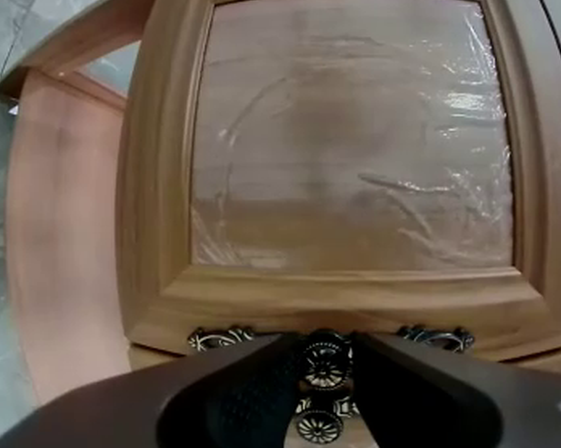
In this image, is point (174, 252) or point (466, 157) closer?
point (466, 157)

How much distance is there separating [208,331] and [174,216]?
0.212 feet

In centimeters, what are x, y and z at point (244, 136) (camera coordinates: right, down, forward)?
(-2.0, -4.6, 12.6)

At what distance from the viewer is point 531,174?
9.0cm

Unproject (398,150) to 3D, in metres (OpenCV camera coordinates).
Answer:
(0.058, -0.037, 0.108)

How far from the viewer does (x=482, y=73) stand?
0.316ft

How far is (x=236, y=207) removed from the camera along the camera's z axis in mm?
128

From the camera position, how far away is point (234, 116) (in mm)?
128

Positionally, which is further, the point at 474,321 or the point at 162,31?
the point at 162,31

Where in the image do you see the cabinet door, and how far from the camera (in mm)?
(353,120), 113 mm

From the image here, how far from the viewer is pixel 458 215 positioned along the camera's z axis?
0.101 meters

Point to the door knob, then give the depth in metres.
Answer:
(323,365), 0.096 metres

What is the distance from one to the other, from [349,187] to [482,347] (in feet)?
0.365

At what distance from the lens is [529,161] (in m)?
0.090

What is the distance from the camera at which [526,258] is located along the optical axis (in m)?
0.090

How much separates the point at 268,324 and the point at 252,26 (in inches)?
6.72

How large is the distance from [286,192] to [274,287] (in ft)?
0.157

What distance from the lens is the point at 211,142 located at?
13.1 cm

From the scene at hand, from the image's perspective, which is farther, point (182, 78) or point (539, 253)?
point (182, 78)
